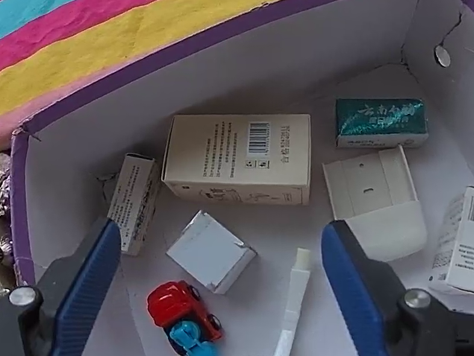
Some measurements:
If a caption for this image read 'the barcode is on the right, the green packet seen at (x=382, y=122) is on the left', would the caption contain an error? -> yes
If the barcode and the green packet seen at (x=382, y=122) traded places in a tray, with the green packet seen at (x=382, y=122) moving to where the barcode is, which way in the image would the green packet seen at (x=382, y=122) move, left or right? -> left
